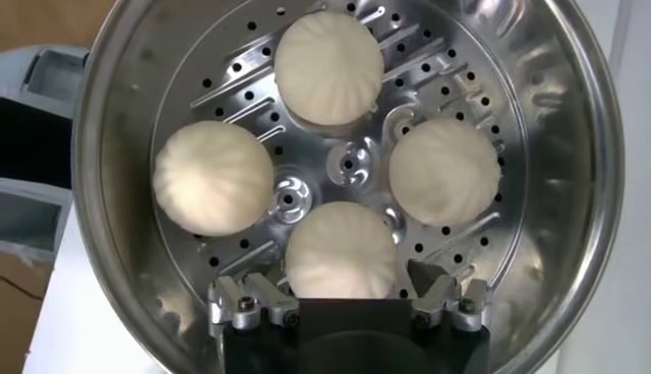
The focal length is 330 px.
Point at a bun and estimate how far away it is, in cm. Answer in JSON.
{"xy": [341, 250], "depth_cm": 21.9}
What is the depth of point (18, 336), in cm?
98.0
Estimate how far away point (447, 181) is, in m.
0.209
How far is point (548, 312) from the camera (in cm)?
18.2
